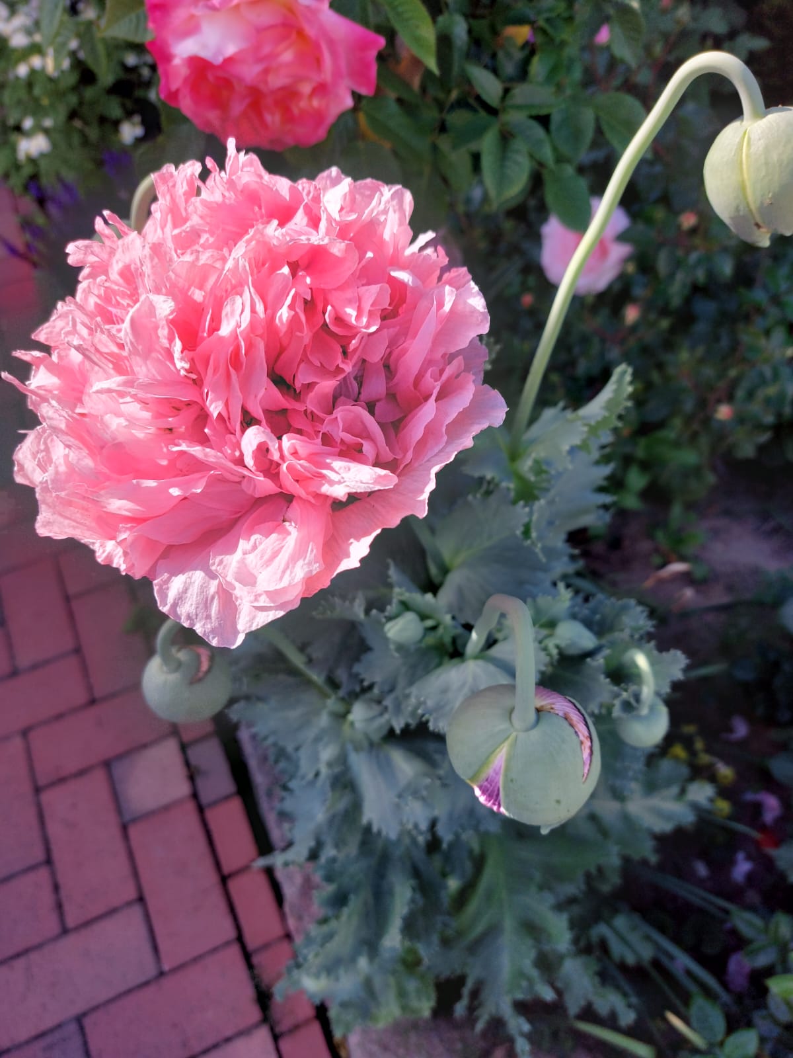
[request] The double pink poppy bloom seen at (253, 389) and the curved poppy stem seen at (613, 198): distance? Report lengths in millimetres.
[reply] 105 millimeters
[request] The double pink poppy bloom seen at (253, 389) is how far from the camera? Report lengths in millimetres.
[reply] 225 millimeters
[request] How far from the camera would you say the curved poppy stem seen at (613, 198) is? Report lengths in millimetres.
[reply] 261 millimeters
[request] Please compute the straight-line distance between the point at (433, 699) and the point at (398, 139). Report lengths in millimetres.
[reply] 186 millimeters
[request] Of the point at (271, 578) and the point at (398, 139), which one is farther from the camera?
[reply] The point at (398, 139)
